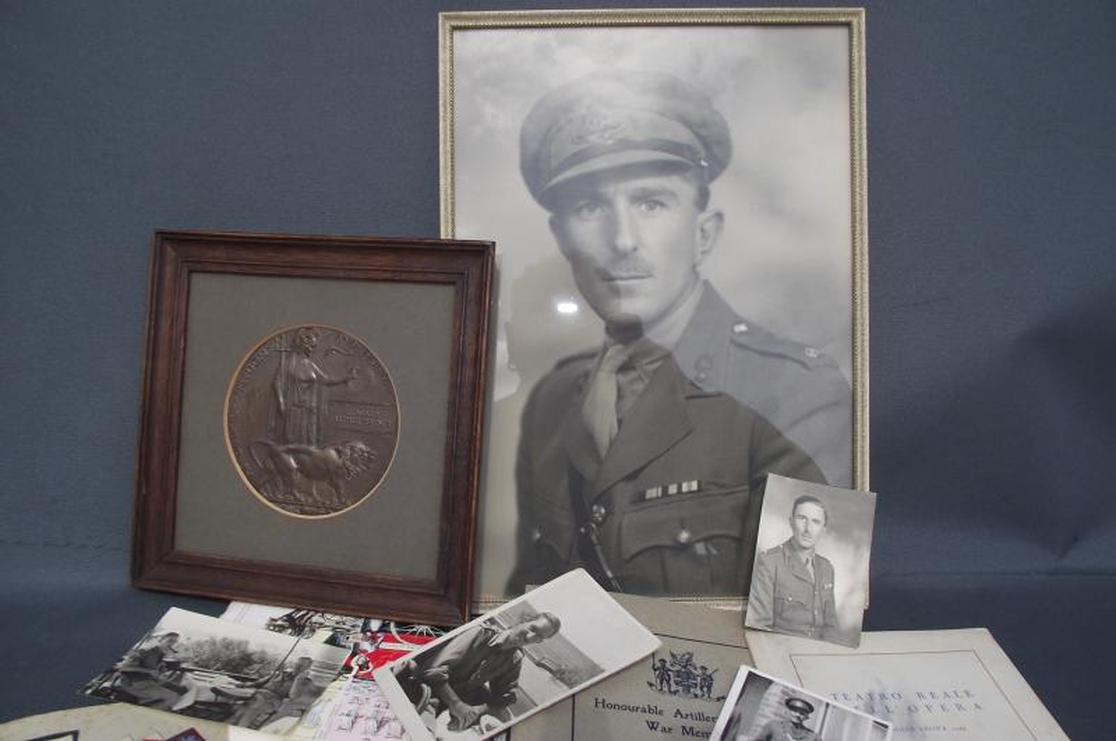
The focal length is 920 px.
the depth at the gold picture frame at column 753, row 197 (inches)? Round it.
Estimated at 24 in.
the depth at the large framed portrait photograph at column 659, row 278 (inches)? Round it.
Estimated at 24 in.
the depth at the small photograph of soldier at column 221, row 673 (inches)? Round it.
Estimated at 21 in.
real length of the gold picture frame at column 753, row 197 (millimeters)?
428 mm end to end.
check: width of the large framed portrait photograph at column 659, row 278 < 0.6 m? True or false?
true
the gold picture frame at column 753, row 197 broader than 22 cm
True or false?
true
